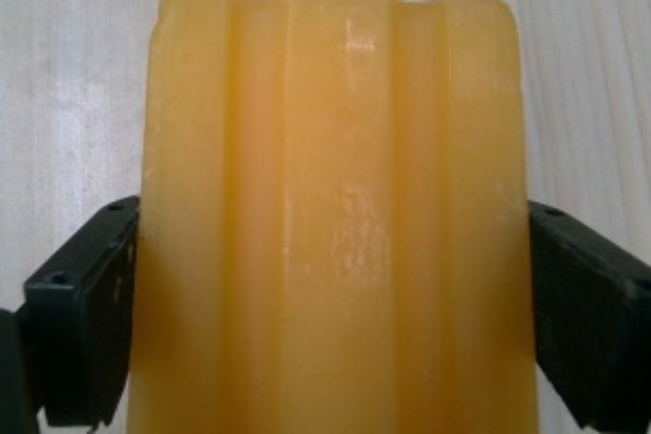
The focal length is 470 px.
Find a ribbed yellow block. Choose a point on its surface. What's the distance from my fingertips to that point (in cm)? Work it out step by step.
Where the fingertips would meet: pixel (316, 213), depth: about 11.2 cm
Ribbed yellow block: pixel (333, 330), depth: about 7.7 cm
Ahead = object depth - fingertip depth = 7.7 - 11.2 = -3.5 cm
Right of the fingertips: about 0.0 cm
Down from the fingertips: about 1.7 cm
Total distance = sqrt(ahead^2 + right^2 + down^2) = sqrt((-3.5)^2 + 0.0^2 + 1.7^2) = 3.9 cm
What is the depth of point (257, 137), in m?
0.083
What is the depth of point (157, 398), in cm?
7.7
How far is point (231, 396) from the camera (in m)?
0.078
